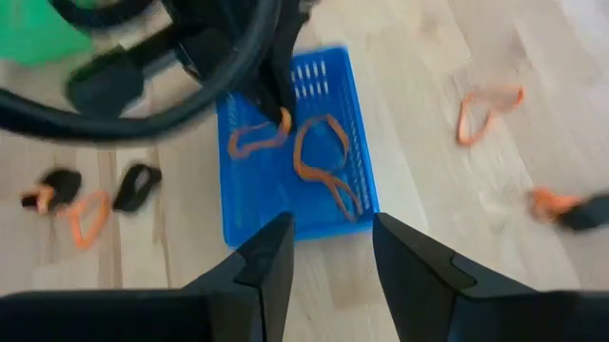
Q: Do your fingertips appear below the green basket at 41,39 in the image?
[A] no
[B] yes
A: [B]
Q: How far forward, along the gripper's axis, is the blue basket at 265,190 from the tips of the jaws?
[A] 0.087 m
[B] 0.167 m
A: [B]
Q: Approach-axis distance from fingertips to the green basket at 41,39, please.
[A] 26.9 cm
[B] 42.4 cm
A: [A]
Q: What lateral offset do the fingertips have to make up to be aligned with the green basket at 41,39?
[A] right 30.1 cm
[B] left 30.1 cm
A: [B]
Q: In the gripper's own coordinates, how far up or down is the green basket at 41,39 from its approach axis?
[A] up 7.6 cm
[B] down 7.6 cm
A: [A]
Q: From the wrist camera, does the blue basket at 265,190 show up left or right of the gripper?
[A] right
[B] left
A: [B]
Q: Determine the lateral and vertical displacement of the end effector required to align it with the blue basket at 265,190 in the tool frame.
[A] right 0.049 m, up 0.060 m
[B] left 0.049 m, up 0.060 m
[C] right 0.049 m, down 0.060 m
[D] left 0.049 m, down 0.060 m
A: [D]
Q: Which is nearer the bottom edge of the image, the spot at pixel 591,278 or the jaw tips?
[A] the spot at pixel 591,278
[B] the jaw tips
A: [A]
